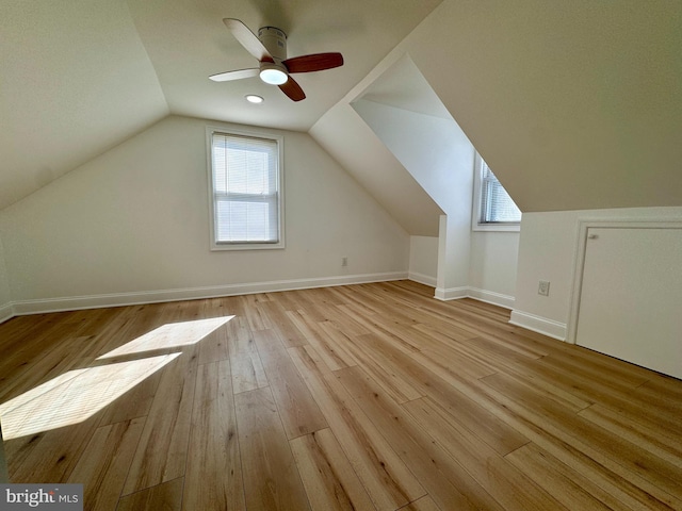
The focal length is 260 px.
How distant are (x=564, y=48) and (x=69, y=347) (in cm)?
373

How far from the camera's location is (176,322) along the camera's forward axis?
2475 mm

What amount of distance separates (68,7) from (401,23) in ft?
6.03

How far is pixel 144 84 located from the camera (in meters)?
2.21

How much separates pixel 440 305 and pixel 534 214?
133 cm

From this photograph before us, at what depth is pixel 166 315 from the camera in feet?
8.68

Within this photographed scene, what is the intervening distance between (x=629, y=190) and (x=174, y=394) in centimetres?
309

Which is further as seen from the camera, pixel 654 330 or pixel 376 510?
pixel 654 330

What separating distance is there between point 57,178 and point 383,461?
3.73 meters

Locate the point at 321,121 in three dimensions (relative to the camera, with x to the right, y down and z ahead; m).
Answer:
(-0.25, -1.68, 3.22)

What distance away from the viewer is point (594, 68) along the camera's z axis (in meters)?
1.33

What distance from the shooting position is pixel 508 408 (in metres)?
1.34

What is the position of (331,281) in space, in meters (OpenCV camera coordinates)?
(-0.14, 0.40, 3.98)

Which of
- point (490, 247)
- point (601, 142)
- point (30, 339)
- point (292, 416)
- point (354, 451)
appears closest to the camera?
point (354, 451)

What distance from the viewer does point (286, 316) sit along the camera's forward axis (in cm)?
265

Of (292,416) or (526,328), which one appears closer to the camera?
(292,416)

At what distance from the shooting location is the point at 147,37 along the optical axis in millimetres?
1763

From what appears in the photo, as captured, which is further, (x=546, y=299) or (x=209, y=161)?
(x=209, y=161)

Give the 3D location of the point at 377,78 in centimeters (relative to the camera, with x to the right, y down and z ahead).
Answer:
(32, -154, 223)

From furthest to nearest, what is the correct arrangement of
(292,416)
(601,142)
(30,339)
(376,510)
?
(30,339), (601,142), (292,416), (376,510)

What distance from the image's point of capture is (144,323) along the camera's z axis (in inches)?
96.3

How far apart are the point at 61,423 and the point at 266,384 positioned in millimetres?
934

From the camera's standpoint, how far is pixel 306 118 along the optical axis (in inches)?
124
